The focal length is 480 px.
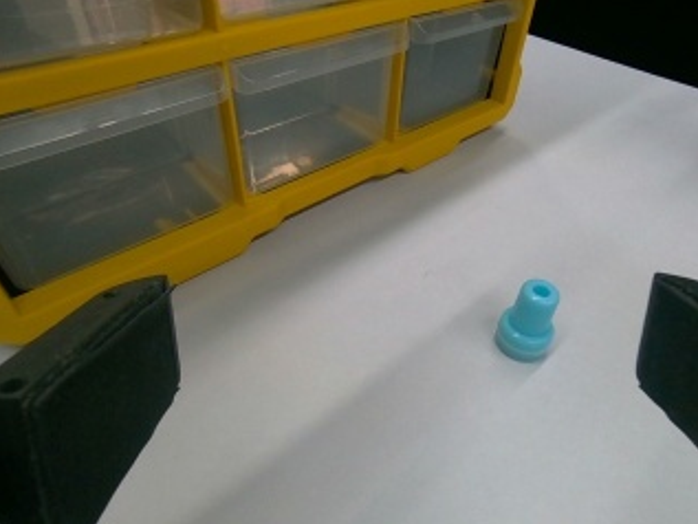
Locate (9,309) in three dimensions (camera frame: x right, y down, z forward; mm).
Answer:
(-145, 20, 206)

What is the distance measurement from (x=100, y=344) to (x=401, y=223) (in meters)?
0.253

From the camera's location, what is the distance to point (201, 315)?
0.808 ft

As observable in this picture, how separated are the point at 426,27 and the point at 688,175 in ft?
0.790

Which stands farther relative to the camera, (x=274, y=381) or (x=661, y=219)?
(x=661, y=219)

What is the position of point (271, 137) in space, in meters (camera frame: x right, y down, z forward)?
(-0.043, -0.070, 0.268)

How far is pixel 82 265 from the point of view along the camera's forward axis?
234 mm

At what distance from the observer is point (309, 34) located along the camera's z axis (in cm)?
23.9

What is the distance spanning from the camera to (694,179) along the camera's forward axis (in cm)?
35.9

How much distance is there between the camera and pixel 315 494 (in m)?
0.183

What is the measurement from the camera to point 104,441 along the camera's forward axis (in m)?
0.069

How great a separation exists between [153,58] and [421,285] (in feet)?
0.559

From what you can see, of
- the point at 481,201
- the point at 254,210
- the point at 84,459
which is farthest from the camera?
the point at 481,201

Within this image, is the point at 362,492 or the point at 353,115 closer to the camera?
the point at 362,492

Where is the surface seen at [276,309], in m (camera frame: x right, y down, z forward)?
(-0.038, 0.025, 0.252)

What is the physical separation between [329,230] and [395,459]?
15.1cm

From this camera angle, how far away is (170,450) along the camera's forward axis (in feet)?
0.637

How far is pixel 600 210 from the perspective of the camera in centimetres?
32.7

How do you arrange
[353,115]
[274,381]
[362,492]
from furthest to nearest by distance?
[353,115] > [274,381] > [362,492]

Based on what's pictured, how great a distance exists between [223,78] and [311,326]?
0.126 metres

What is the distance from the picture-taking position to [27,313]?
21.3 centimetres

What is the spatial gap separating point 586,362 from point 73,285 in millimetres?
250
